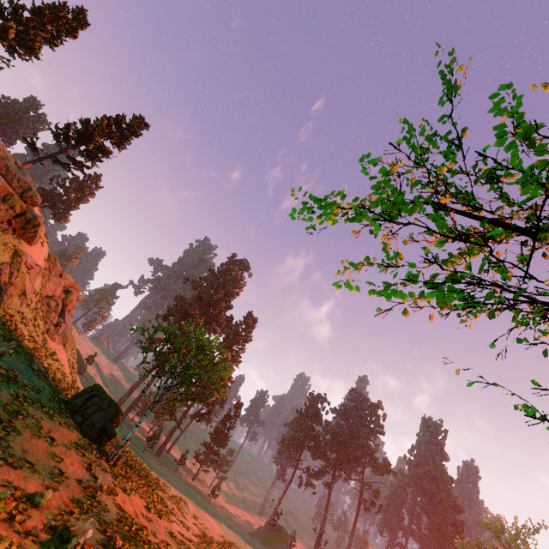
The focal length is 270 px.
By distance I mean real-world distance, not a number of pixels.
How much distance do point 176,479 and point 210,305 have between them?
29.1 m

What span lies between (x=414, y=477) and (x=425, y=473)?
3.10m

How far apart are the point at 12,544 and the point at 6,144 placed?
90.8 meters

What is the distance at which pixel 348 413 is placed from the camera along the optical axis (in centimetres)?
6806

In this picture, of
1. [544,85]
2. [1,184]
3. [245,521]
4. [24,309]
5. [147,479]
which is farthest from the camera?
[245,521]

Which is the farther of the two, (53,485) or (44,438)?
(44,438)

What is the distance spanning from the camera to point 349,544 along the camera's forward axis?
58000 millimetres

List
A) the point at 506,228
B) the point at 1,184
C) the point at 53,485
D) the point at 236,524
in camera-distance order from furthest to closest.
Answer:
the point at 236,524 > the point at 1,184 > the point at 53,485 > the point at 506,228

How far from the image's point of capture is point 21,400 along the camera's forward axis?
13.2m

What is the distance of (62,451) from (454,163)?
1963cm

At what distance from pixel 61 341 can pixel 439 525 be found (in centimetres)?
8706

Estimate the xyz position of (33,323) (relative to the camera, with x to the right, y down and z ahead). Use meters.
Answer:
(-20.15, 4.13, 22.98)

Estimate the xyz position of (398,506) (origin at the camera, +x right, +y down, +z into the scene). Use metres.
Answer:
(32.00, 59.91, 70.88)

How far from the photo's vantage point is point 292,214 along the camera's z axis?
5344mm

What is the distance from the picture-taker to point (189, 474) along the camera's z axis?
54.5 m

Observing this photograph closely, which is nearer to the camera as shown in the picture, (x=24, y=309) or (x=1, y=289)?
(x=1, y=289)

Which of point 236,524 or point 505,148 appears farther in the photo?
point 236,524

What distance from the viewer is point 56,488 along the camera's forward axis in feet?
34.4

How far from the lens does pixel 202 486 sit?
53969 mm

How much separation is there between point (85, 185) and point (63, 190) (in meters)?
3.83

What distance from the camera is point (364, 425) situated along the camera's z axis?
225ft

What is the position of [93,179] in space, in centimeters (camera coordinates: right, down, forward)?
(-3786, -1978, 5728)

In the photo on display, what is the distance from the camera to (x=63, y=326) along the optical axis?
27.2 m
